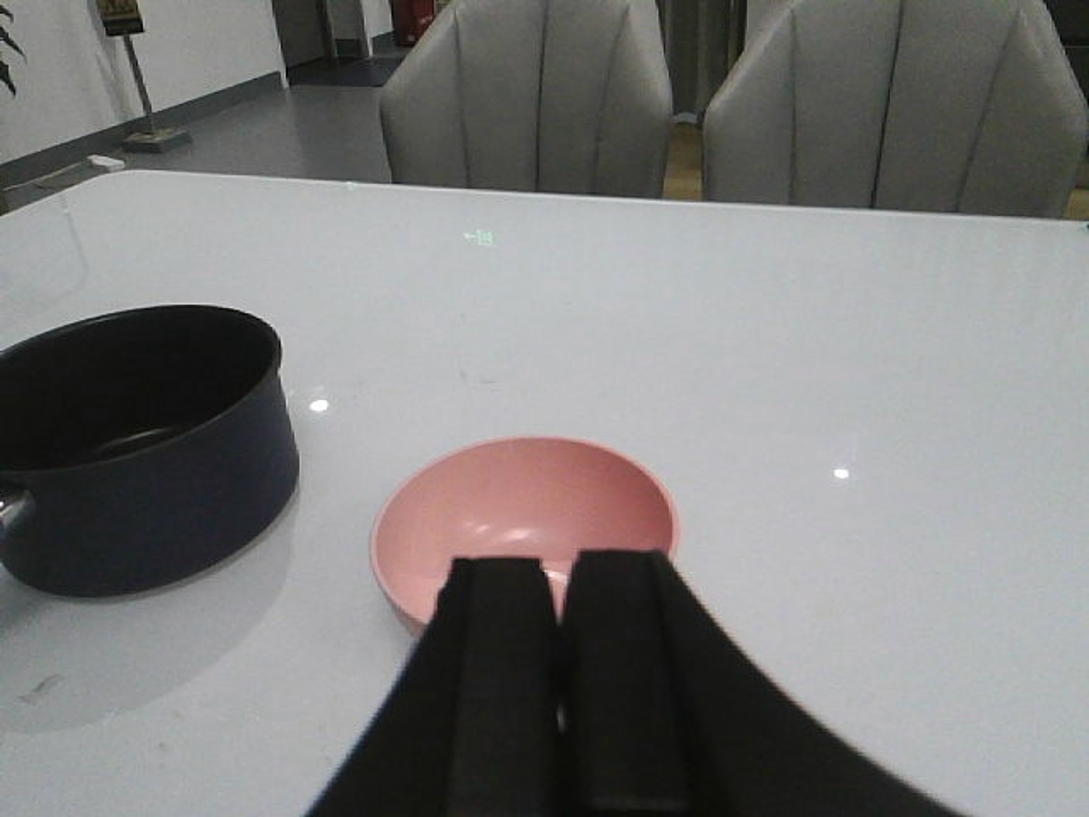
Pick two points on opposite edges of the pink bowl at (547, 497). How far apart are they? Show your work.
Physical size ≈ 13.6 cm
Edges: (371, 547), (670, 503)
Size in pixels = √((670 − 371)² + (547 − 503)²) = 302 px
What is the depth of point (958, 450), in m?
0.49
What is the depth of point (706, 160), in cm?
117.5
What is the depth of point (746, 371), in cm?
58.4
